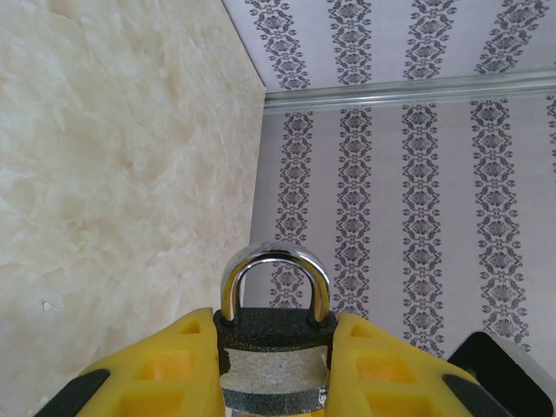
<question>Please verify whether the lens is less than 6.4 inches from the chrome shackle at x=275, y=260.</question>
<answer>Yes</answer>
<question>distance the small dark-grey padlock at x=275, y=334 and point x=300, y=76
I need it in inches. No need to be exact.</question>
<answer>About 29 inches</answer>
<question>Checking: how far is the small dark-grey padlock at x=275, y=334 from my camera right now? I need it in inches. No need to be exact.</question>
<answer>About 3 inches</answer>
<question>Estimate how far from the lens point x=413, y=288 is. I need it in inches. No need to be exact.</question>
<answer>About 26 inches</answer>
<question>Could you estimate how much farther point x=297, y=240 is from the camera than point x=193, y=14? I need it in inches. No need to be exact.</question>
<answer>About 11 inches</answer>
